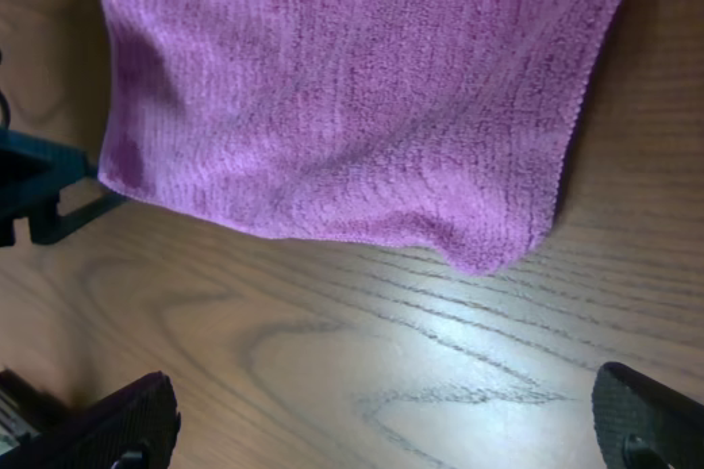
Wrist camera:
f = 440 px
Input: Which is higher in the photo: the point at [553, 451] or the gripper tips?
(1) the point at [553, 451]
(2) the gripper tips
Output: 2
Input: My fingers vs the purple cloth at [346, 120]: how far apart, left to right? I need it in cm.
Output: Left 1.4 centimeters
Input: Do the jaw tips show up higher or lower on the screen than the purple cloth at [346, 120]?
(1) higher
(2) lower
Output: 2
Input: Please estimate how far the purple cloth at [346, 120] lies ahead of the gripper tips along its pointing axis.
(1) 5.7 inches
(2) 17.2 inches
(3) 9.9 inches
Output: 1
